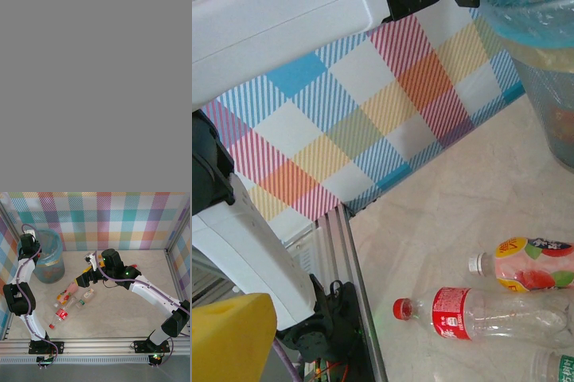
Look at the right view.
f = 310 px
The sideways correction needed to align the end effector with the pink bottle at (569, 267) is 16cm right.
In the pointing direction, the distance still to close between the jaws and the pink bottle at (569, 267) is 21cm.
